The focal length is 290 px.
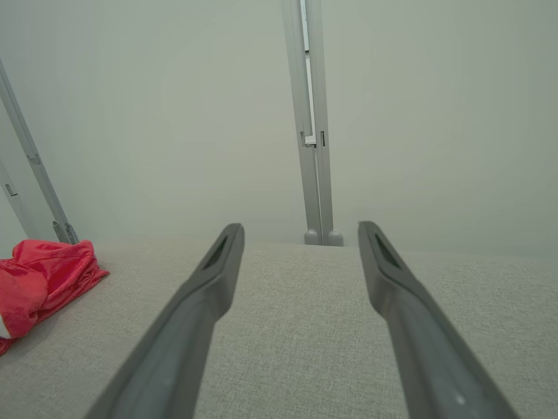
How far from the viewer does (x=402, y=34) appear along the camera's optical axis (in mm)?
535

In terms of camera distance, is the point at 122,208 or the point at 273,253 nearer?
the point at 273,253

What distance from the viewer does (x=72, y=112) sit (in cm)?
90.6

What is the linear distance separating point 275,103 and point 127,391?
68.4 centimetres

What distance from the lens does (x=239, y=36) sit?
2.117 ft

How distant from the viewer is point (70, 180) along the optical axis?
3.407 feet

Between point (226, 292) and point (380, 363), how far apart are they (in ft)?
0.72

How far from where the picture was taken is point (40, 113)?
0.96 m

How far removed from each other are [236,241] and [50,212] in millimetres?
1338

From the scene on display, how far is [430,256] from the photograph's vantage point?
1.331ft

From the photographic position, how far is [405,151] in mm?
616

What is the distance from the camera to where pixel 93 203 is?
1.04 metres

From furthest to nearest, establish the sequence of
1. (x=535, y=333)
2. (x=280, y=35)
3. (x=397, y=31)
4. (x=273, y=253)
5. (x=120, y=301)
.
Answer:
(x=280, y=35), (x=397, y=31), (x=273, y=253), (x=120, y=301), (x=535, y=333)

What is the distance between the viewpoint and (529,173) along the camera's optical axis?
1.793 ft

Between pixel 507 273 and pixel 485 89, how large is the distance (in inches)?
14.63

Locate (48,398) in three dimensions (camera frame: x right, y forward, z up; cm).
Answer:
(-21.4, 26.5, -17.6)

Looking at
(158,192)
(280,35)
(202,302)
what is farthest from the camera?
(158,192)

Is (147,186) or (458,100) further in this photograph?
(147,186)

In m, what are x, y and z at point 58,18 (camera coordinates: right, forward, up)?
(-0.614, 0.790, 0.530)

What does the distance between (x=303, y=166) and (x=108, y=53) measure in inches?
24.15

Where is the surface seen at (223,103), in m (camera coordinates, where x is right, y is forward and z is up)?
(-0.137, 0.721, 0.265)

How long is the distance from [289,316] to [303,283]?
2.38 inches

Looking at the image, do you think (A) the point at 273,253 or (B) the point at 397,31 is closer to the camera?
(A) the point at 273,253
